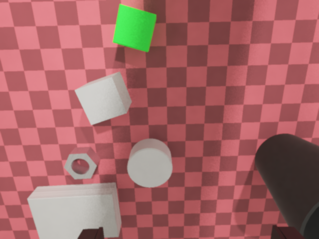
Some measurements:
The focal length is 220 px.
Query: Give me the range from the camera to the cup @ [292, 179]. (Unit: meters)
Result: Looks like 0.181 m.
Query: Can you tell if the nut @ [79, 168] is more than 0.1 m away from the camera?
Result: yep
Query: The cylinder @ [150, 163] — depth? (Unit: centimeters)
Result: Roughly 23.1 cm from the viewpoint.
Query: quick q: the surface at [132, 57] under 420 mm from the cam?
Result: yep
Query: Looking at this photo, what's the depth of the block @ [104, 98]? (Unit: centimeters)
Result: I'd say 19.1 cm.
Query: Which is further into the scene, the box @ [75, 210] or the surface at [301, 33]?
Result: I think the box @ [75, 210].
